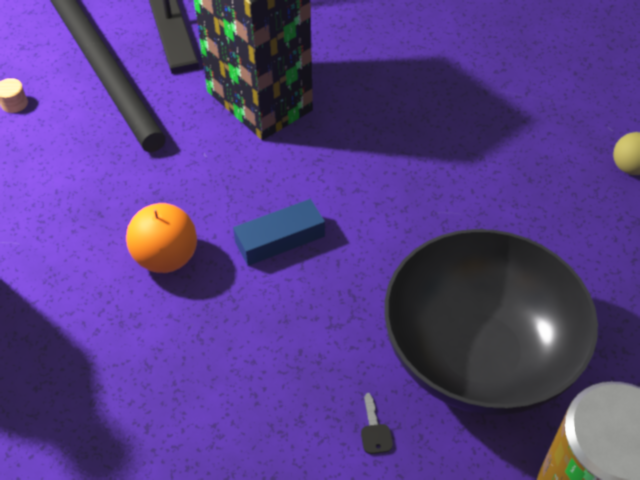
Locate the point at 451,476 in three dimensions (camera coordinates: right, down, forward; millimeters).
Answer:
(98, 176, 663)

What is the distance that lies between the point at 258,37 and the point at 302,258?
0.20 meters

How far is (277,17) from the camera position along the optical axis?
776mm

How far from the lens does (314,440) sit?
26.82 inches

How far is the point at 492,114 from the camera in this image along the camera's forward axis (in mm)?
894

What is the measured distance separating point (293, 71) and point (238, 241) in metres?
0.18

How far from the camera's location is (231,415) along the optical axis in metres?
0.69

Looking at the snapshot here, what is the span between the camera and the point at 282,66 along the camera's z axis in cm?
82.3

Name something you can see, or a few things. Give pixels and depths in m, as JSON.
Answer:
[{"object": "key", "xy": [375, 431], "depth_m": 0.682}, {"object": "block", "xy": [279, 232], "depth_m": 0.777}]

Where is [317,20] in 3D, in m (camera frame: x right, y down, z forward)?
(-0.003, -0.243, 0.986)

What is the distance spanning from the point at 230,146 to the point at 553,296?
342 millimetres

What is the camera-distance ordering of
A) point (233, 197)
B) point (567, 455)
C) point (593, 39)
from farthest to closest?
1. point (593, 39)
2. point (233, 197)
3. point (567, 455)

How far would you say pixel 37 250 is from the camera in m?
0.80

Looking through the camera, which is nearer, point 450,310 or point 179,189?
point 450,310

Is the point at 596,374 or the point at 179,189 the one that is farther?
the point at 179,189

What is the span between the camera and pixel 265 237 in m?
0.77

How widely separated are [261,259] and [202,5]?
241 millimetres

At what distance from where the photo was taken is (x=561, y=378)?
0.68 meters
